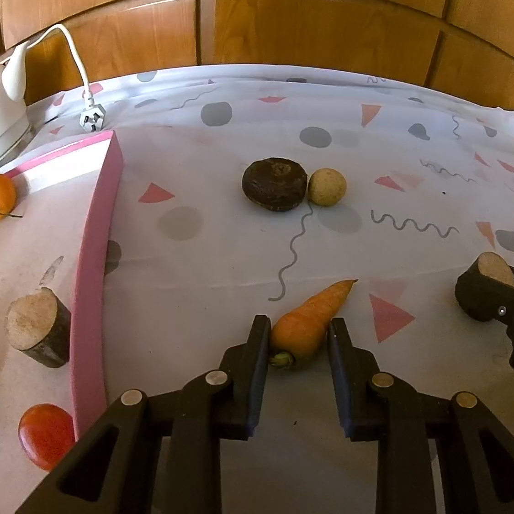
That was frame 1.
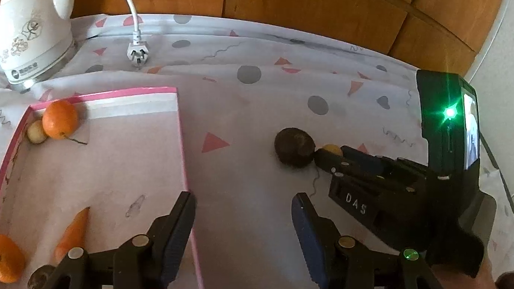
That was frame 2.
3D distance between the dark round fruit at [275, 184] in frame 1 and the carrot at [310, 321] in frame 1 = 9.0 centimeters.
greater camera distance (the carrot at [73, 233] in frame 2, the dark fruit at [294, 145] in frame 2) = The dark fruit.
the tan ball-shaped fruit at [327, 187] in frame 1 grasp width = 2.6 centimeters.
